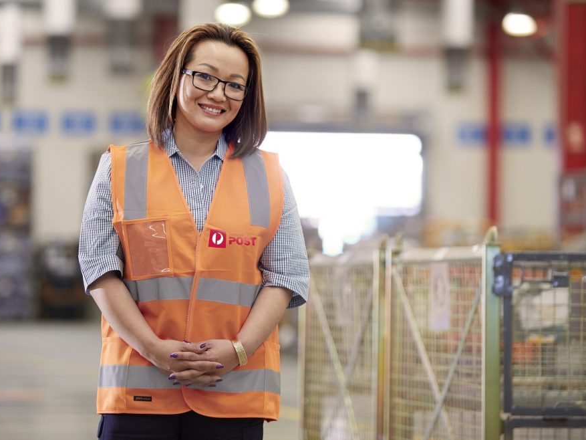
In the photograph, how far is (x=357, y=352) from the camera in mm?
4526

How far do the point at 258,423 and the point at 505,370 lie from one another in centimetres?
126

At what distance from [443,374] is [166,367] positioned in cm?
181

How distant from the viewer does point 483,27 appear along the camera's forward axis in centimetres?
2176

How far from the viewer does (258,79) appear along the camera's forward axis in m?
2.57

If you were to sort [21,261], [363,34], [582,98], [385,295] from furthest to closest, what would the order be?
[21,261]
[582,98]
[363,34]
[385,295]

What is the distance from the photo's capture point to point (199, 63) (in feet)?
7.98

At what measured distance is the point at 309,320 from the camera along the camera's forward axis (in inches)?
205

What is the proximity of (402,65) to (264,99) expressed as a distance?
19230mm

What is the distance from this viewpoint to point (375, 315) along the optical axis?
4.31 m

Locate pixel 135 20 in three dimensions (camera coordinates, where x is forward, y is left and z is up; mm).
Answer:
(16622, 2746, 3489)

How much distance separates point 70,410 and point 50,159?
12.7 meters

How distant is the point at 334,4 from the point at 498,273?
17916 mm

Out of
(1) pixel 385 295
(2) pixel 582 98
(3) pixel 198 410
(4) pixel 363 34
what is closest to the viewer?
(3) pixel 198 410

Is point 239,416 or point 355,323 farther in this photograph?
point 355,323

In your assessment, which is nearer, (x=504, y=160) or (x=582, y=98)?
(x=582, y=98)

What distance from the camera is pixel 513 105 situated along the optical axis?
2162 centimetres

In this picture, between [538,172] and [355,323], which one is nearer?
[355,323]

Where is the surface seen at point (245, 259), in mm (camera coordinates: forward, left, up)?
(2400, 120, -99)

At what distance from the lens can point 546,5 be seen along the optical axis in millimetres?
20515

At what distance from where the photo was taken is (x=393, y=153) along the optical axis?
21.0 meters

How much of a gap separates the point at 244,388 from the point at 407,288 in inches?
73.6

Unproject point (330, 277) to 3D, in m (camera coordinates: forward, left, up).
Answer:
(5.01, -0.20, -0.30)
